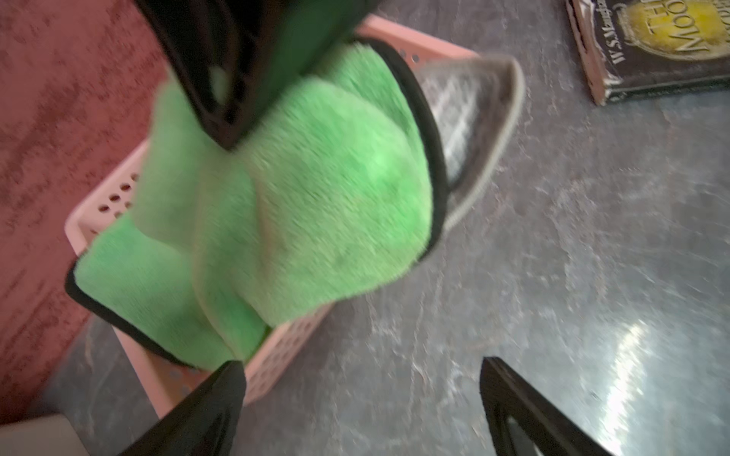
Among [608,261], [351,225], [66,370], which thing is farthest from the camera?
[66,370]

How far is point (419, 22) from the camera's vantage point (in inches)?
14.05

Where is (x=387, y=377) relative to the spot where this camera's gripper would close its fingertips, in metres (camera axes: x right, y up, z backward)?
(0.021, -0.072, -0.125)

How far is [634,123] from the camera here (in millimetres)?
244

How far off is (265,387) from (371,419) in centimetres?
9.6

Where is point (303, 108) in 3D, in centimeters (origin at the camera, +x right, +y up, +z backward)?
(-2.2, 4.0, -9.4)

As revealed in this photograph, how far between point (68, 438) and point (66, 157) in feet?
0.898

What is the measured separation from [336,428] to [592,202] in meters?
0.292

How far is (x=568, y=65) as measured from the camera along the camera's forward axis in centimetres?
28.1

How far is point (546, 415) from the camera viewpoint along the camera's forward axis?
2.59 inches

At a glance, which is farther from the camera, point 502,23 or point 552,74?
point 502,23

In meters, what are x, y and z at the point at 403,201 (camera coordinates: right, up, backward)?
(0.016, 0.009, -0.101)

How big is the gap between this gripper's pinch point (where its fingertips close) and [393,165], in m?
0.074

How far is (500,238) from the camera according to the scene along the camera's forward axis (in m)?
0.237

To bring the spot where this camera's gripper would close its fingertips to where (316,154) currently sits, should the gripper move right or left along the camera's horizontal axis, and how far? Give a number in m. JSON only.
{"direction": "left", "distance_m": 0.018}

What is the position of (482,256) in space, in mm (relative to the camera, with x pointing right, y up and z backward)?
(110, -26, -235)

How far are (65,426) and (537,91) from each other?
0.606 meters

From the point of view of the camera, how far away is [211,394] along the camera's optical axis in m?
0.076

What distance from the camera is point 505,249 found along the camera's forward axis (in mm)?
233

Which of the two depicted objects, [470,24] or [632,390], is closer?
[632,390]

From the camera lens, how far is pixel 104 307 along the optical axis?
0.590ft

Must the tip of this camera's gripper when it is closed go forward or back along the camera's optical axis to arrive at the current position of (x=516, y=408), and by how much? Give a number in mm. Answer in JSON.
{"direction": "back", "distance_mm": 22}

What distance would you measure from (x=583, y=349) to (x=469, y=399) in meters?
0.094

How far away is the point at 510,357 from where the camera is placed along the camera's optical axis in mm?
205

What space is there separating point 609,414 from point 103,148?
53.3 centimetres

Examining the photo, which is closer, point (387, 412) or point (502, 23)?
point (387, 412)

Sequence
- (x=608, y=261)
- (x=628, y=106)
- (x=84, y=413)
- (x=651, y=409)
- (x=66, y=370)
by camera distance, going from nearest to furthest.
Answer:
(x=651, y=409)
(x=608, y=261)
(x=628, y=106)
(x=84, y=413)
(x=66, y=370)
